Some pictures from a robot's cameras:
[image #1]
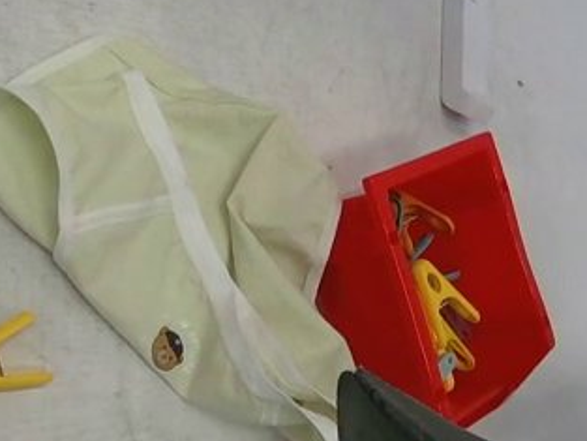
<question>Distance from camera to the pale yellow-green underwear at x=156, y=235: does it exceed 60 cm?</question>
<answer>No.</answer>
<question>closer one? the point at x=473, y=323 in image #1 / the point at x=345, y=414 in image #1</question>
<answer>The point at x=345, y=414 in image #1.</answer>
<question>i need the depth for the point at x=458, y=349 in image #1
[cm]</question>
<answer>50.2 cm.</answer>
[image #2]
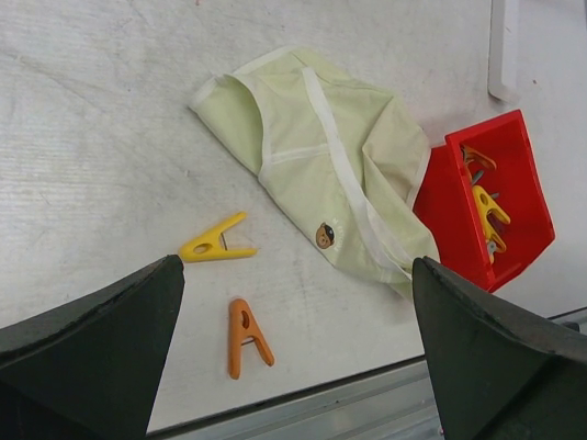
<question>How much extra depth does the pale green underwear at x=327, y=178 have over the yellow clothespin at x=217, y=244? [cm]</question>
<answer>6.4 cm.</answer>
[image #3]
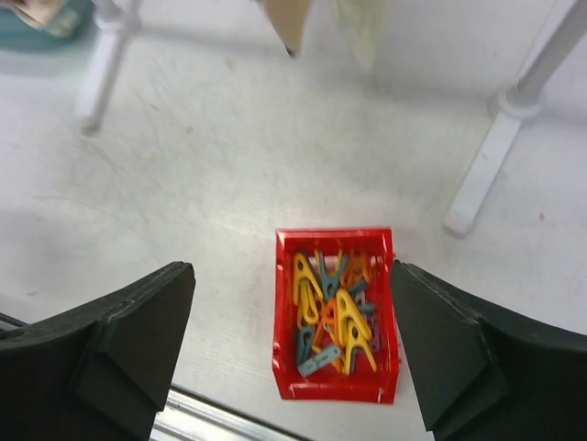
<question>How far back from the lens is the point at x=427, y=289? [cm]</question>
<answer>11.1 cm.</answer>
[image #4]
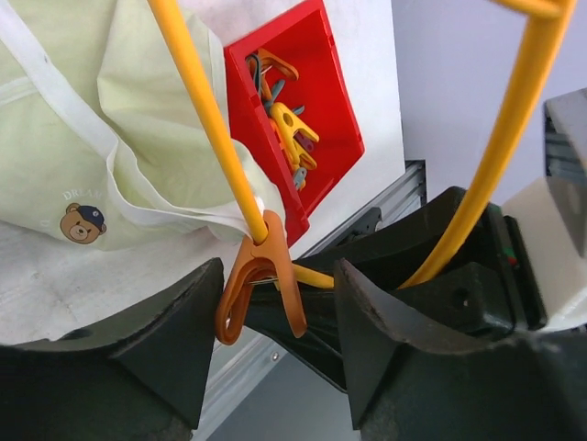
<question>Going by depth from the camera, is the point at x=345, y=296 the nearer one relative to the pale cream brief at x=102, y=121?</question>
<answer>Yes.</answer>
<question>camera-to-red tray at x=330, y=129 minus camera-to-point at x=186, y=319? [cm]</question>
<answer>24.4 cm.</answer>
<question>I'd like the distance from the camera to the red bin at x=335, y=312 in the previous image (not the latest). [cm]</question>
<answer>39.5 cm.</answer>
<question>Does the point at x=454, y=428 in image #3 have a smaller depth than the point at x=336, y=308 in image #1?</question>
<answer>Yes.</answer>
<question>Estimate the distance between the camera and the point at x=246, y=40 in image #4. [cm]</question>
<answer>21.6 cm.</answer>
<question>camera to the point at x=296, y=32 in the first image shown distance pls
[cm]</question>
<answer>49.7 cm.</answer>
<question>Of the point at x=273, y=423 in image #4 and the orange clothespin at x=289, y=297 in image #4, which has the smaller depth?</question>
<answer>The orange clothespin at x=289, y=297 in image #4.</answer>
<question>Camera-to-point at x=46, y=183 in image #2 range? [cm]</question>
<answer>28.4 cm.</answer>
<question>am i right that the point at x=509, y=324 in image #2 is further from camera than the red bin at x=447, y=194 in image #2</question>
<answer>No.</answer>
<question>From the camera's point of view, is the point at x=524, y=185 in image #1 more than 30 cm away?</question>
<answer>Yes.</answer>
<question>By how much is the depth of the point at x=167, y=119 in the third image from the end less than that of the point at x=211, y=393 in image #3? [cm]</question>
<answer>10.8 cm.</answer>
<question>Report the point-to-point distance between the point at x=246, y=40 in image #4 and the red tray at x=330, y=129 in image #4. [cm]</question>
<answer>14.1 cm.</answer>
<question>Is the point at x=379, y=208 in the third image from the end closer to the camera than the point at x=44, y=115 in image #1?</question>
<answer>No.</answer>
